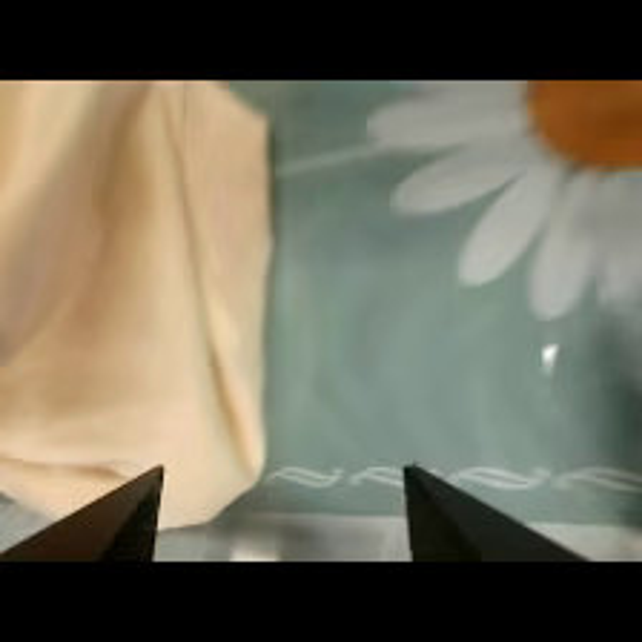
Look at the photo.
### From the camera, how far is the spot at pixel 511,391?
approx. 0.200 m

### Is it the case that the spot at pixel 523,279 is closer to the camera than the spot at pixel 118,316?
yep

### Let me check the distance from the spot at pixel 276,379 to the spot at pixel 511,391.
approx. 0.077 m

